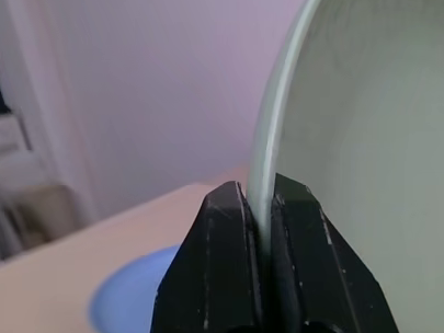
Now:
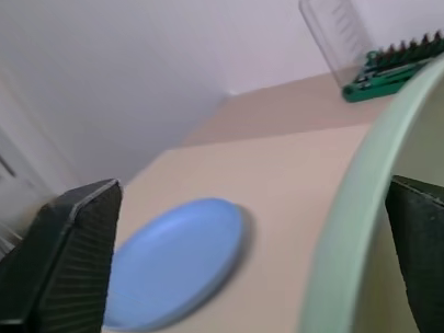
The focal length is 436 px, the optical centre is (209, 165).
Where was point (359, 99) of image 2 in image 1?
hidden
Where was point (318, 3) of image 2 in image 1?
hidden
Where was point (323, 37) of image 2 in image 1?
hidden
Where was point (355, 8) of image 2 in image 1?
hidden
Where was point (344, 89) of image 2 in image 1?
hidden
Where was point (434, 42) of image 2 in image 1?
out of view
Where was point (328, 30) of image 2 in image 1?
hidden
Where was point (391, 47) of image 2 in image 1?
hidden
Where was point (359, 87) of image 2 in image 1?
hidden
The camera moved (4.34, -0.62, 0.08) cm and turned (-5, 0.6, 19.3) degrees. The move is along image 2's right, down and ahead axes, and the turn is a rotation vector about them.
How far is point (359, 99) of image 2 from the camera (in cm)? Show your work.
In image 1: hidden, so can't triangulate
Estimated depth ≈ 59.3 cm
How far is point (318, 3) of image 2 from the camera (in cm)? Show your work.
In image 1: hidden, so can't triangulate
Estimated depth ≈ 62.5 cm
